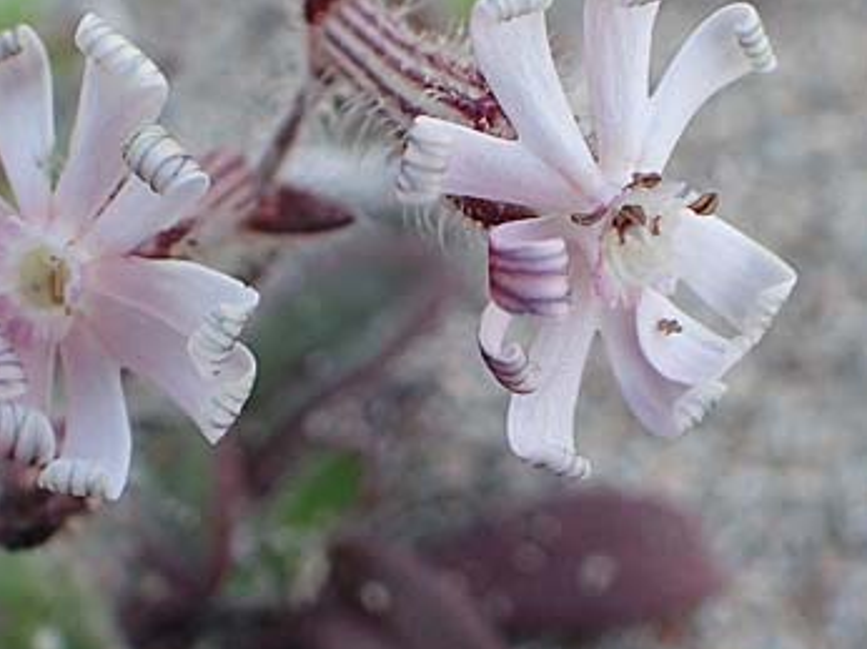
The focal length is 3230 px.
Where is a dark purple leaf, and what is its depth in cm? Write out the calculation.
Position in the image: (585, 562)
Endpoints: (439, 565), (712, 560)
Apparent span = √((712 - 439)² + (565 - 560)²) = 273 px
Physical span ≈ 1.2 cm
Distance from the camera = focal length · physical span / apparent span = 3230 · 1.2 / 273 = 14.2 cm
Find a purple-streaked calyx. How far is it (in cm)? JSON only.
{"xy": [392, 56], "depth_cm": 10.4}
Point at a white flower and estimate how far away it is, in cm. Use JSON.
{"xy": [605, 211], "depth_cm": 9.6}
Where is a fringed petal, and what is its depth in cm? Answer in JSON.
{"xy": [625, 56], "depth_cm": 9.6}
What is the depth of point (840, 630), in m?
0.15
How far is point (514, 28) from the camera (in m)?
0.09
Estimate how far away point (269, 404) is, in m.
0.14
